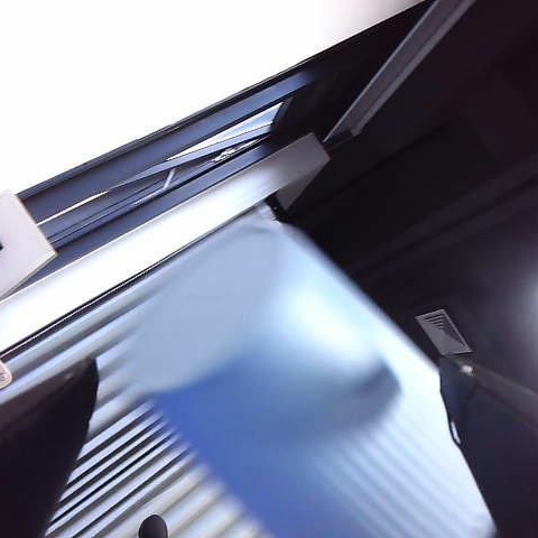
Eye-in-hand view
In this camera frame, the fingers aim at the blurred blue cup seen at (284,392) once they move down.
